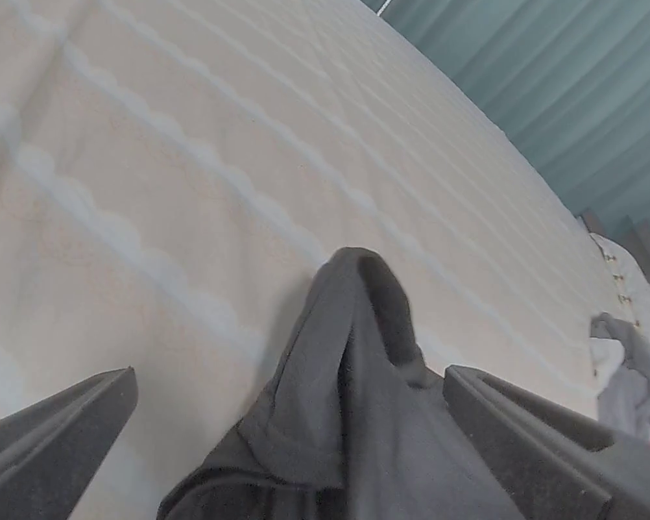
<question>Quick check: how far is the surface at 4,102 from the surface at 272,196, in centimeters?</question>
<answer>16.5 cm</answer>
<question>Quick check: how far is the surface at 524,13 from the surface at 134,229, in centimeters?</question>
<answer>147.8 cm</answer>
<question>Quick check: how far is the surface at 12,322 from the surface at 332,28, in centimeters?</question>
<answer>58.2 cm</answer>
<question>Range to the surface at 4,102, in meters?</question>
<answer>0.114 m</answer>
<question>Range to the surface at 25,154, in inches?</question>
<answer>4.6 in</answer>
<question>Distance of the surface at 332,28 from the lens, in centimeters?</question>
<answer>48.3 cm</answer>
